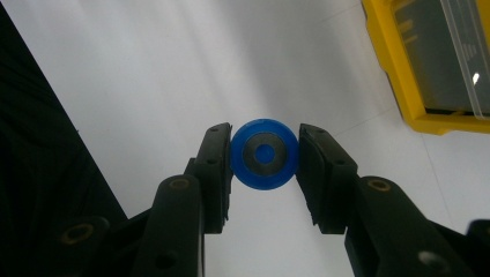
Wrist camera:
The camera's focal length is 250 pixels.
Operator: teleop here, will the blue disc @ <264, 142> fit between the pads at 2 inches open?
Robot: yes
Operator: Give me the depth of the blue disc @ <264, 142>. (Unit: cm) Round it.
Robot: Approximately 9 centimeters.
